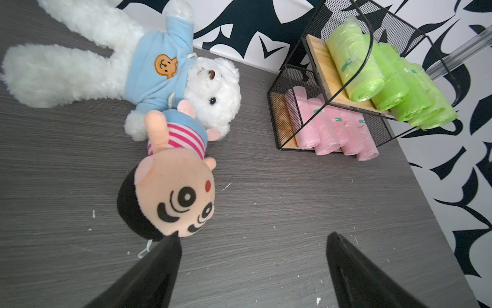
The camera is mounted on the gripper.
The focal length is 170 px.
The arm's lateral step to align the jaws with the plush doll seen at (x=173, y=197) is 3.2 inches to the left.
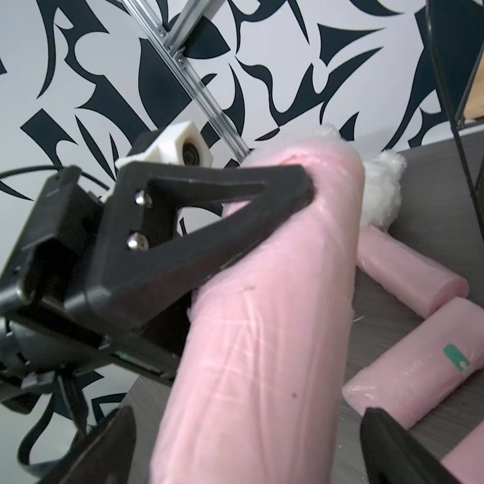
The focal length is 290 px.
The arm's lateral step to align the jaws with the loose rolls seen at (x=430, y=354) is 5.8 inches to the right.
